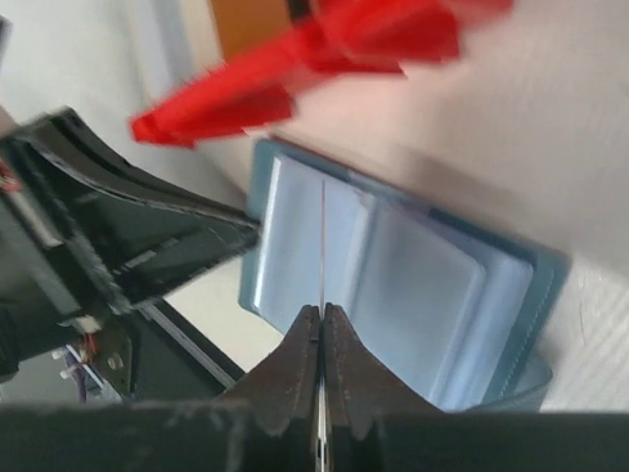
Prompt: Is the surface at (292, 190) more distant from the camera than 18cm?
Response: yes

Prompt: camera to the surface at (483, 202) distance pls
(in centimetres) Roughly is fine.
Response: I'd estimate 19cm.

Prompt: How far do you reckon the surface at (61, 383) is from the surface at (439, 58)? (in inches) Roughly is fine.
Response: About 21in, straight-line.

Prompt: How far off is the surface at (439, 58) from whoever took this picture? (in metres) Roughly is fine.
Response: Estimated at 0.17m.

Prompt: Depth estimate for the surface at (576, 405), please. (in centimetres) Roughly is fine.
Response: About 18cm.

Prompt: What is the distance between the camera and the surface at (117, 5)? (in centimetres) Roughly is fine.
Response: About 33cm.

